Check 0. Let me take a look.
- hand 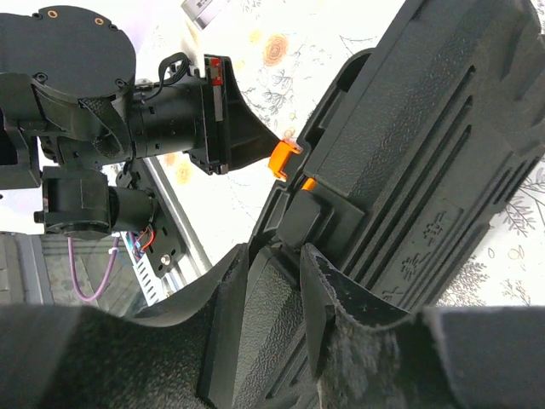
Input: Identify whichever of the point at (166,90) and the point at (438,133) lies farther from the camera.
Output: the point at (166,90)
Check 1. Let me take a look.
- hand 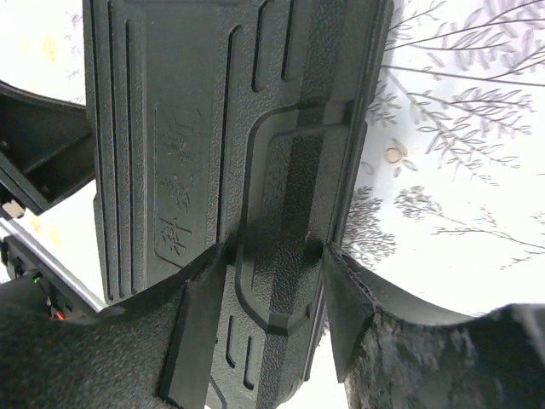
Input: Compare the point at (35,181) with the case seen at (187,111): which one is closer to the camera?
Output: the case seen at (187,111)
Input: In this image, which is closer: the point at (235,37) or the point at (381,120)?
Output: the point at (235,37)
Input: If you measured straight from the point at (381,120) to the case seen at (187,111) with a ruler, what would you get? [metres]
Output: 0.092 m
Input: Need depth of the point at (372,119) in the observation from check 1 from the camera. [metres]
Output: 0.165 m
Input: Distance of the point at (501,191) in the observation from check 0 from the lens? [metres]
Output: 0.213 m
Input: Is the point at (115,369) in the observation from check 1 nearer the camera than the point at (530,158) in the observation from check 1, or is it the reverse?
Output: the point at (115,369) in the observation from check 1
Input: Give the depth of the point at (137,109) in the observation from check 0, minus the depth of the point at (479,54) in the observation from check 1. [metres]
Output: 0.107 m
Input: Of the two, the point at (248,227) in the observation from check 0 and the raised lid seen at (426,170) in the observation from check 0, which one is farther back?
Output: the point at (248,227) in the observation from check 0
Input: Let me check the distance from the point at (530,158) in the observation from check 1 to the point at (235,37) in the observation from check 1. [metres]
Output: 0.128 m
